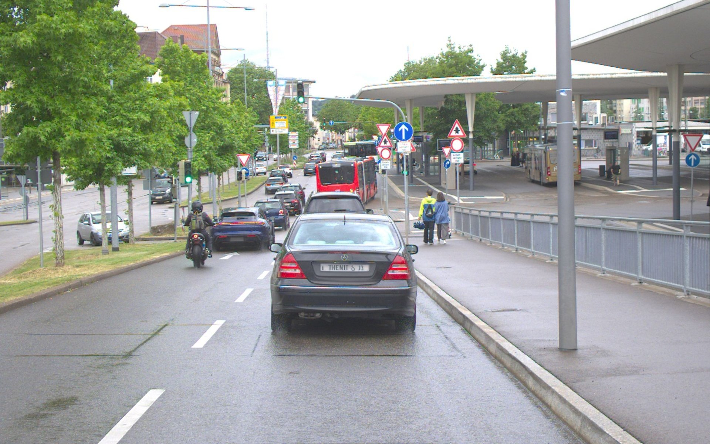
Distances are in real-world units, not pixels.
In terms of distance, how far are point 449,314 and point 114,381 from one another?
24.0 feet

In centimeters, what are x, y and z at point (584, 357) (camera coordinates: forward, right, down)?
(1108, 202, 122)

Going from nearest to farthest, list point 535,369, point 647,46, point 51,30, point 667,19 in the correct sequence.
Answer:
point 535,369 < point 51,30 < point 667,19 < point 647,46

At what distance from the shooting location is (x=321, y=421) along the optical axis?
349 inches

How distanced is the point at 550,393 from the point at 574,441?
145 centimetres

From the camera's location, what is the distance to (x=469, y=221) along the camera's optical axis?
149 feet

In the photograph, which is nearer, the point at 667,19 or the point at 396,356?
the point at 396,356

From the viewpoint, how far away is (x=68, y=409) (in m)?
9.47

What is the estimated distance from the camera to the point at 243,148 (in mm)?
64381

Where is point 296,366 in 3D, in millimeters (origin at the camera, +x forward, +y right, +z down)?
(11791, -521, 1377)

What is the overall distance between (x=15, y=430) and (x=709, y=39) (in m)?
35.1

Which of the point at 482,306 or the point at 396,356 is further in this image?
the point at 482,306

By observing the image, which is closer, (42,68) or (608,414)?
(608,414)

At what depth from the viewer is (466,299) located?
58.9 ft

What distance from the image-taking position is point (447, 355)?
1270cm

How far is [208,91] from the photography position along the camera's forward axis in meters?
55.1

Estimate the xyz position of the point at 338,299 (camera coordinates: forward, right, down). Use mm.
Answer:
(13617, -148, 875)

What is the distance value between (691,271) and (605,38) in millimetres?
31019

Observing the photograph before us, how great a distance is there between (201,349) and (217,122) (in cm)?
4332

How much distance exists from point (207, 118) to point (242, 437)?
3966cm

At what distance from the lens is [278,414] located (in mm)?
9107

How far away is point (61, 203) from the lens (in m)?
27.7

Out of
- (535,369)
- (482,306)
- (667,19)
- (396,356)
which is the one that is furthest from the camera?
(667,19)
